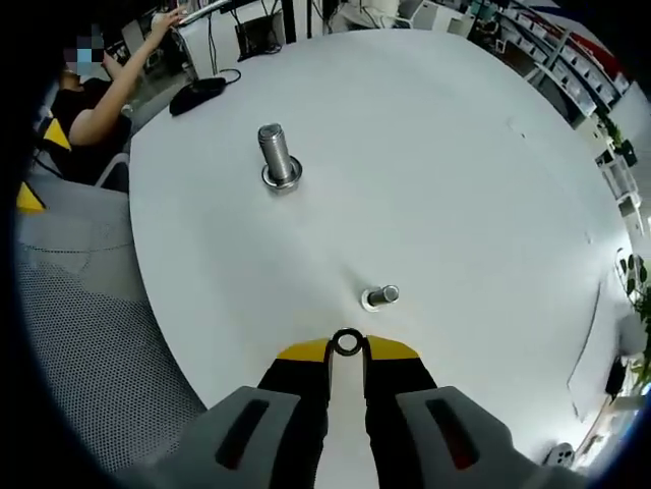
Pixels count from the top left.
I'd like the distance from the camera to the larger threaded stud near [277, 158]. 154 millimeters
Looking at this photo, is the spot at [476, 233] or the spot at [268, 327] farther from where the picture was taken? the spot at [476, 233]
How far from the camera would you say the small threaded stud near [380, 296] is? 118 millimeters
depth of the white desk near [458, 183] 203 millimeters
How far does the small threaded stud near [380, 296] sit from the white desk near [458, 183]? 168 millimeters
What distance is the spot at [317, 268] from the camera at? 174 millimeters
depth from camera for the spot at [347, 205] 191 millimeters
Which of the spot at [254, 130] and the spot at [247, 315] is the camera farther from? the spot at [254, 130]
